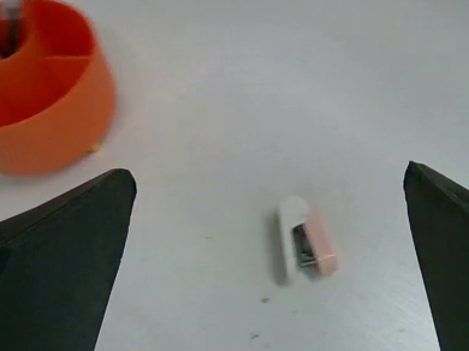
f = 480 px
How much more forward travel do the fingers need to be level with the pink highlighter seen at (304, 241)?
8.5 centimeters.
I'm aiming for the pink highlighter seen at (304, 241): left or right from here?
Right.
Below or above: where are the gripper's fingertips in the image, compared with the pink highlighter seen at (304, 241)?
Above.
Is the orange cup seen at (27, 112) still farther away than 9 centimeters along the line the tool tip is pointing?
Yes.
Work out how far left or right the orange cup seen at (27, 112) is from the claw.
20.6 centimeters to the left.
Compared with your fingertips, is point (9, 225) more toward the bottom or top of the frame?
Bottom.
